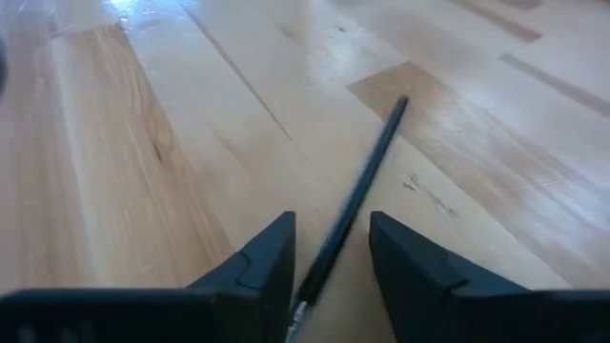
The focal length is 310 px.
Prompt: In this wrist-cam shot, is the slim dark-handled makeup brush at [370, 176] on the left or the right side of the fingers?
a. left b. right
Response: b.

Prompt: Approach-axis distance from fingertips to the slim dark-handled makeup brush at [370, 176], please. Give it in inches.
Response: 0.9in

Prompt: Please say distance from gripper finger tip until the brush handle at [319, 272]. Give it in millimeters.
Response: 16mm

